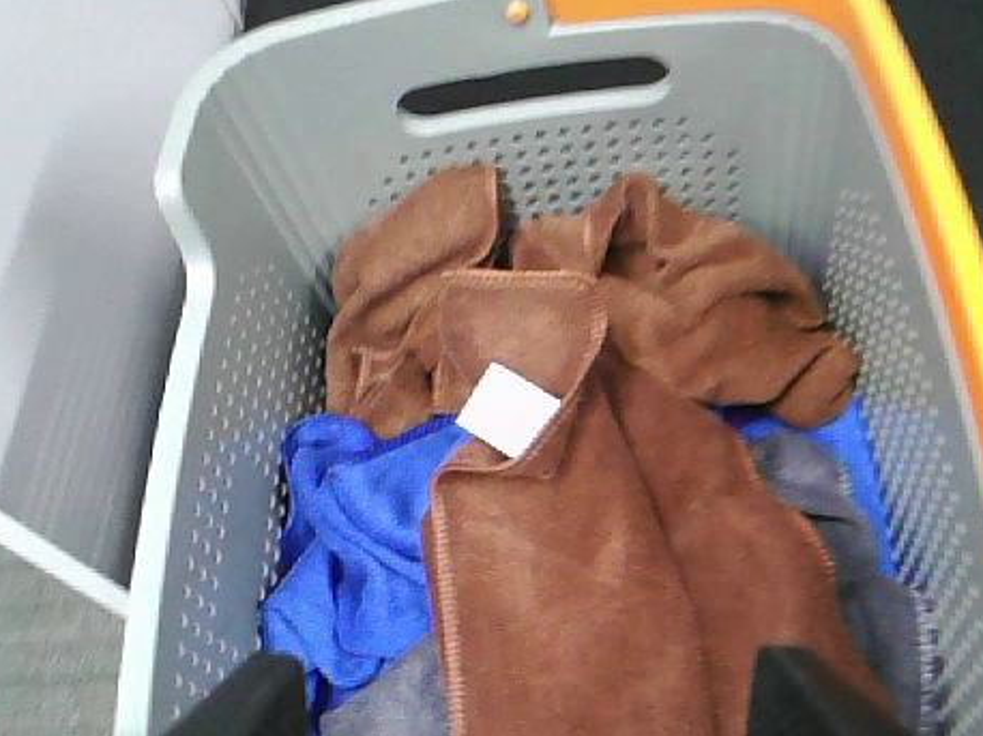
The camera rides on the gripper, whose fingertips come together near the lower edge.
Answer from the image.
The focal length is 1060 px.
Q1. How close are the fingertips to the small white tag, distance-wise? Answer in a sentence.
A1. The gap between the jaw tips and the small white tag is about 0.263 meters.

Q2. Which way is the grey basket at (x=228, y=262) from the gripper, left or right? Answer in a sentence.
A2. With respect to the fingers, the grey basket is located on the left.

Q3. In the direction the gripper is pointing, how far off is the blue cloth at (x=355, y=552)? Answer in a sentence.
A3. Moving straight along its axis, the tool tip reaches the level of the blue cloth after 0.278 meters.

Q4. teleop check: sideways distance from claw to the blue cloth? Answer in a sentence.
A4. The side offset from the fingertips to the blue cloth works out to 0.062 meters to the left.

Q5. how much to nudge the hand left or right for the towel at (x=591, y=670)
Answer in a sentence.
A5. For the fingers to line up with the towel, the hand should shift 0.027 meters to the right.

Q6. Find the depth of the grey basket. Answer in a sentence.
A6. The estimated depth of the grey basket from the camera is 0.416 meters.

